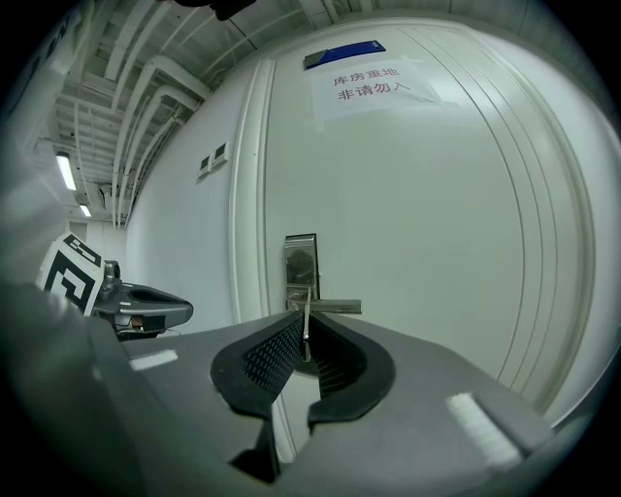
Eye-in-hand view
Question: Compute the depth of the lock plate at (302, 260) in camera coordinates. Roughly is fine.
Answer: 11 inches

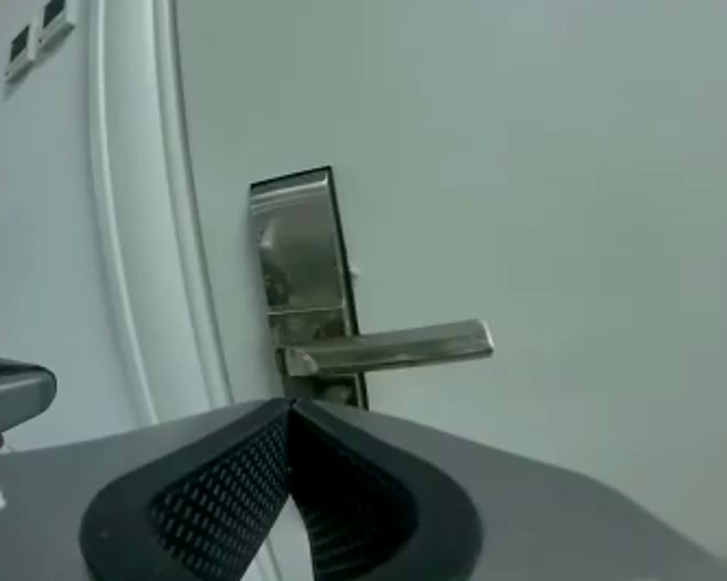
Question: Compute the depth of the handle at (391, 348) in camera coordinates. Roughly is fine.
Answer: 8 inches

